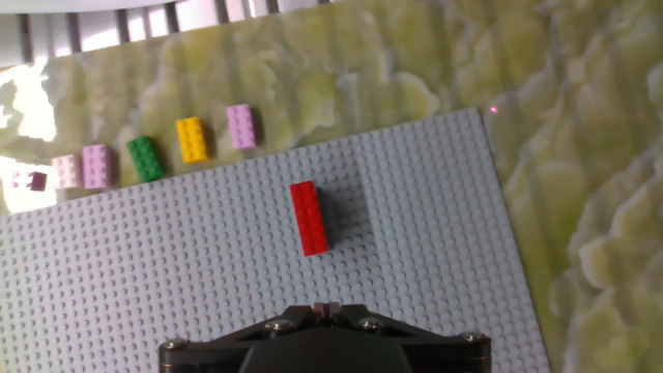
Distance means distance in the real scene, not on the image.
Between the point at (x=228, y=214) and the point at (x=535, y=336), the distance is 229 mm.
The distance from the camera to the point at (x=237, y=76) is 355 mm.
The point at (x=535, y=336) sits 318 mm from the camera.
